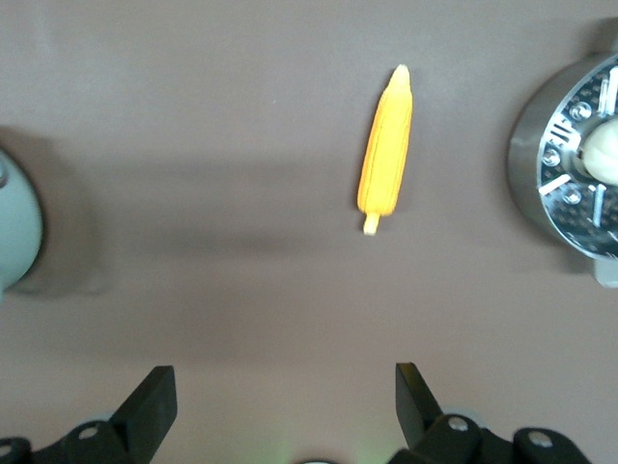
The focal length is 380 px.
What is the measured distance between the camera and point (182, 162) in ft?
1.66

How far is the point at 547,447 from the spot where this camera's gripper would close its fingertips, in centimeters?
10.0

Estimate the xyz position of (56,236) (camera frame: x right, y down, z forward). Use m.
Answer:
(-0.380, 0.004, 0.552)

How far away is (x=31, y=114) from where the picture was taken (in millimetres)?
500

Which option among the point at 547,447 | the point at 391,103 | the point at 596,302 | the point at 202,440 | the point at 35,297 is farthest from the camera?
the point at 202,440

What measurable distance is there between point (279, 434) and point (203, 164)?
463mm

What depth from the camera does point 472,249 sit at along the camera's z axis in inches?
20.17

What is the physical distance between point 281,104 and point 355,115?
9.5 centimetres

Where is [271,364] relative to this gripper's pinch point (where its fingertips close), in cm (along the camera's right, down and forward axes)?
(-5.2, 14.9, 42.8)

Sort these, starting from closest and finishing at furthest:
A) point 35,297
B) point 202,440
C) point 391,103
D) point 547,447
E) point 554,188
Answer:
point 547,447, point 391,103, point 554,188, point 35,297, point 202,440

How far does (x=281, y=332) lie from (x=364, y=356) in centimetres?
13.3

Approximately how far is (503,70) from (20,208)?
0.64m

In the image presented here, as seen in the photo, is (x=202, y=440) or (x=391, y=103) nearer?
(x=391, y=103)

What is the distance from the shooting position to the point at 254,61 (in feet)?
1.51

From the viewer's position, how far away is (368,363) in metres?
0.58

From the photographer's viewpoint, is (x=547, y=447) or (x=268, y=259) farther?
(x=268, y=259)

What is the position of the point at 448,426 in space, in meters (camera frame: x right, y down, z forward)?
(0.038, 0.054, 0.103)

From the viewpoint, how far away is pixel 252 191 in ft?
1.68

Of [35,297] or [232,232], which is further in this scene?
[35,297]

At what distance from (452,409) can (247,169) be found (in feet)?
1.59

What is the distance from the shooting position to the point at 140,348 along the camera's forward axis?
60.1 cm

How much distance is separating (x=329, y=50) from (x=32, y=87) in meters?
0.39

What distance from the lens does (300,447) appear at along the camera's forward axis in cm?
63.8

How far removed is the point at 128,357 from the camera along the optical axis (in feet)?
2.00

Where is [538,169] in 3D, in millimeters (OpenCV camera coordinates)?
(244, -69, 399)

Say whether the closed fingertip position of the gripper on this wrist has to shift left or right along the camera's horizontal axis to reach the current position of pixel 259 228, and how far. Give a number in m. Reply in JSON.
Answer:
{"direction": "left", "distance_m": 0.062}

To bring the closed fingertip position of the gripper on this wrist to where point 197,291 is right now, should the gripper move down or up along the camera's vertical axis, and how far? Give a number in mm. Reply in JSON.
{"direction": "down", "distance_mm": 27}
